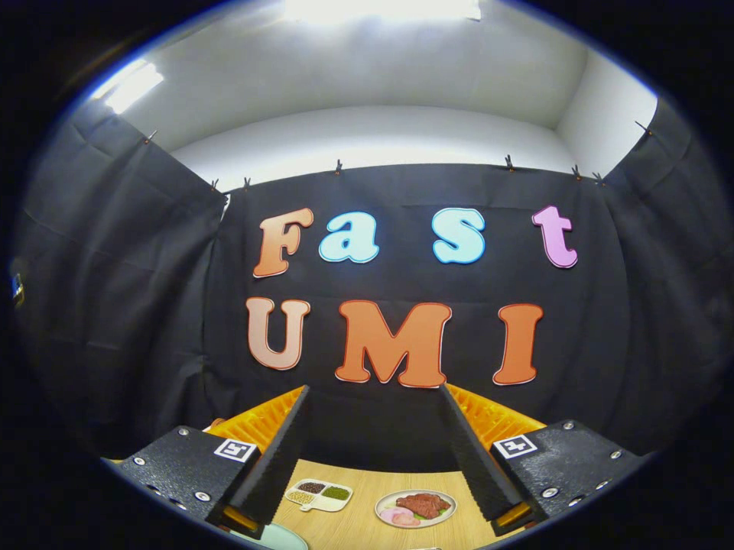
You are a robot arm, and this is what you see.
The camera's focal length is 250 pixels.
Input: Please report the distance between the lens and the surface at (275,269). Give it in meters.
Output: 1.012 m
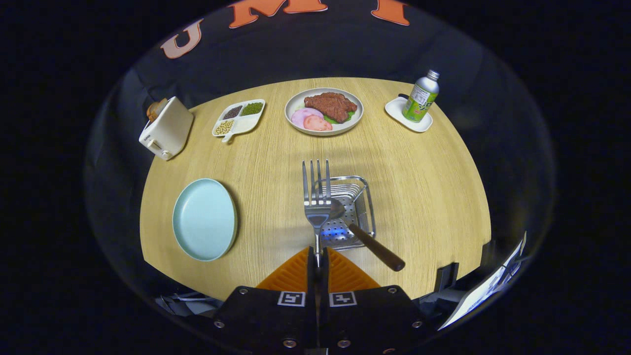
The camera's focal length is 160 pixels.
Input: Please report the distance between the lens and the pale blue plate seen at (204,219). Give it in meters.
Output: 0.295 m
